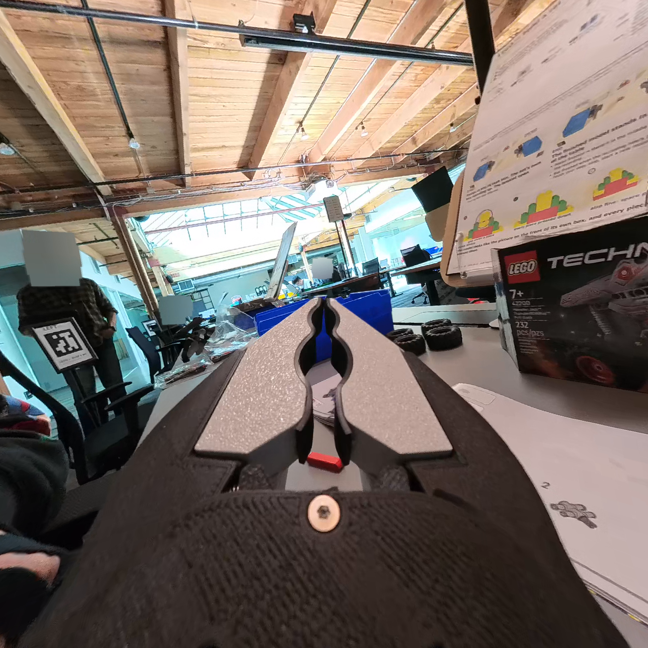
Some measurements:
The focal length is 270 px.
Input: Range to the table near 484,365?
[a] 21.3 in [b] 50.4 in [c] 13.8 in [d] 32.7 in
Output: [c]
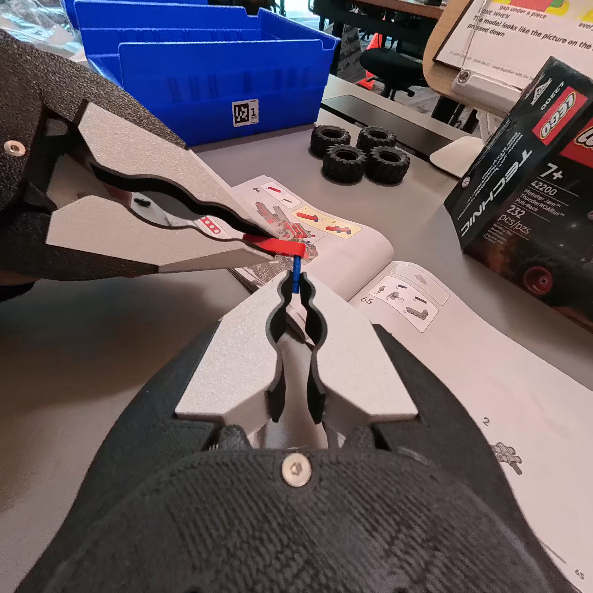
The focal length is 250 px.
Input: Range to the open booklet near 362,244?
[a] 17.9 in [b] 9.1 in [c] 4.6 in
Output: [b]
